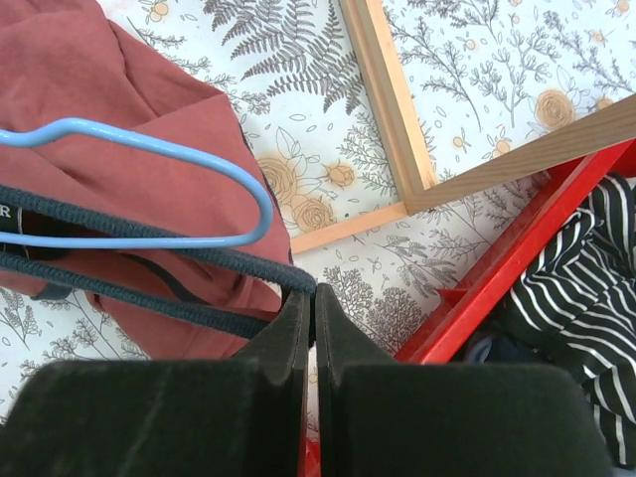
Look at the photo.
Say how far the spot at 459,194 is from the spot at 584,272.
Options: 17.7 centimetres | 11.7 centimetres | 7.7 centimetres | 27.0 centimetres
11.7 centimetres
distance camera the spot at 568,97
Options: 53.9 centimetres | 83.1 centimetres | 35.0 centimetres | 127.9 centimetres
35.0 centimetres
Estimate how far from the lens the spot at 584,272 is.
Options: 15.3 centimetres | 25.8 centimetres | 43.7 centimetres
25.8 centimetres
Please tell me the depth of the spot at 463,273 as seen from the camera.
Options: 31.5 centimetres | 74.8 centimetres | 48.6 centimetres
31.5 centimetres
